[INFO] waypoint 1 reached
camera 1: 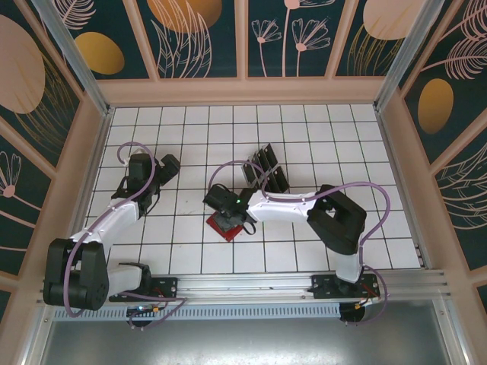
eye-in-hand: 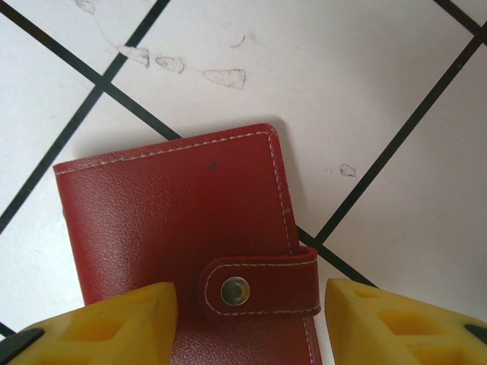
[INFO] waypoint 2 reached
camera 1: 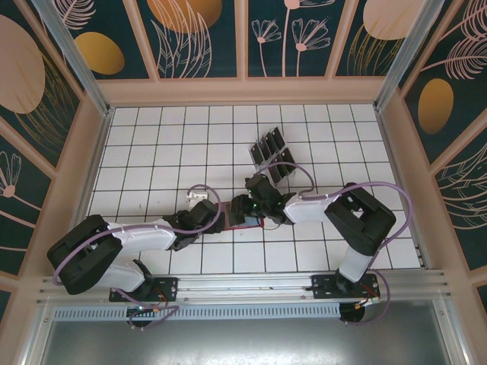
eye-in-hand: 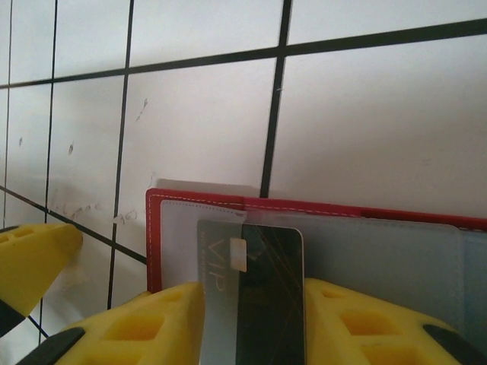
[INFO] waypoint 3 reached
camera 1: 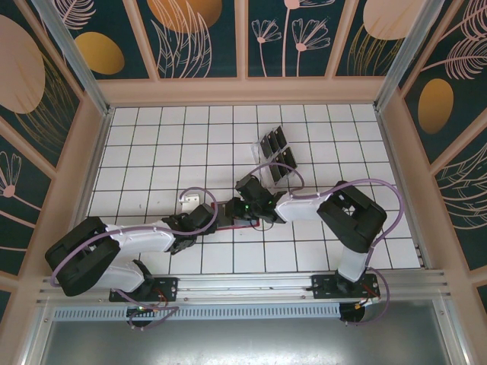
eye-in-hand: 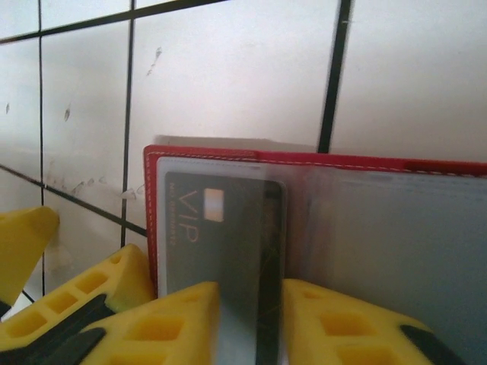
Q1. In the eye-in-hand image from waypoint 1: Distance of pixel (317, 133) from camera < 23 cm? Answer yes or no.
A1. Yes.

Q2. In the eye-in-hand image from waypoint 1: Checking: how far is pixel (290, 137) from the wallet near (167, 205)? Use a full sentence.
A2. Pixel (290, 137) and the wallet near (167, 205) are 5.1 cm apart.

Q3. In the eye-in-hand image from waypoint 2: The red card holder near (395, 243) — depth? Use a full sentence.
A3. Looking through the camera, the red card holder near (395, 243) is about 8.5 cm away.

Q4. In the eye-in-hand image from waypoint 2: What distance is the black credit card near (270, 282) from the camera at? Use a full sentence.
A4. The photo places the black credit card near (270, 282) at a depth of 10.0 cm.

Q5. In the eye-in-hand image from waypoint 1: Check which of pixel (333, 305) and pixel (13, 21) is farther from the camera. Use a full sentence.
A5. From the camera's viewpoint, the farther of pixel (333, 305) and pixel (13, 21) is pixel (13, 21).

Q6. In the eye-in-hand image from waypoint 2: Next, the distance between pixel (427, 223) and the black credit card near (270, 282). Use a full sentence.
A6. The distance from pixel (427, 223) to the black credit card near (270, 282) is 5.1 cm.

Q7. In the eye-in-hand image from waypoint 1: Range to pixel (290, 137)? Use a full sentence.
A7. The range from the camera to pixel (290, 137) is 11.3 cm.

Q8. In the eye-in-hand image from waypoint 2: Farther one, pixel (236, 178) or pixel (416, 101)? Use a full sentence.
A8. Between pixel (236, 178) and pixel (416, 101), the object deeper in the scene is pixel (236, 178).

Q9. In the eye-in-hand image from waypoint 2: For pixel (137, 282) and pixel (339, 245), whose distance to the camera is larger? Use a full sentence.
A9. Of the pair pixel (137, 282) and pixel (339, 245), the one farther out is pixel (137, 282).

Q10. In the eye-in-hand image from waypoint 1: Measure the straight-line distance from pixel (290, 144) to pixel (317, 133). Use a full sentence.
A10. In the real scene, pixel (290, 144) and pixel (317, 133) are separated by 1.1 cm, point to point.

